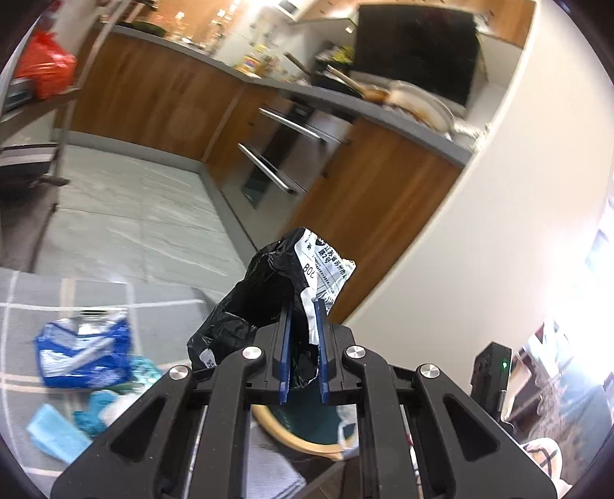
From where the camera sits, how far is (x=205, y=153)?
1.458 m

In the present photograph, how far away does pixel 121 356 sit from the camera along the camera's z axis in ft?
0.640

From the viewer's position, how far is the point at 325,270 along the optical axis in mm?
118

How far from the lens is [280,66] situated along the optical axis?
58.84 inches

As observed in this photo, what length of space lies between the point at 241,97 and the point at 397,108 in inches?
44.83

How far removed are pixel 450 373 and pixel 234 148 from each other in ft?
4.430

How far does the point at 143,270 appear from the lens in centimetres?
64.4

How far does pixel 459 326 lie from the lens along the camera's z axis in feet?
1.140

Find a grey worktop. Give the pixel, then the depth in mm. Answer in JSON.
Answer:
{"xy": [384, 111], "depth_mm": 573}

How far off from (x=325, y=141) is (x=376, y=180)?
258 millimetres

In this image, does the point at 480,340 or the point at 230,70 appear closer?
the point at 480,340

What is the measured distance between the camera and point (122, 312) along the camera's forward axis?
28.6 cm

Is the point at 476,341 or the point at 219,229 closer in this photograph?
the point at 476,341

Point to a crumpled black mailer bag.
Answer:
[269, 296]

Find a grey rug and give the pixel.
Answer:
(96, 303)

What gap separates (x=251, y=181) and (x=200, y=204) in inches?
15.46

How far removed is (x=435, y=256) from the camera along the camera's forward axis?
39.6 centimetres

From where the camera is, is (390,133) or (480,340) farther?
(390,133)

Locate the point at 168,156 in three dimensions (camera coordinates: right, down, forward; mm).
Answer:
(-911, -640, 1311)

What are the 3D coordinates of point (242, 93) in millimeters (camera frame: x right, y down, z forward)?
(-400, -1035, 1256)
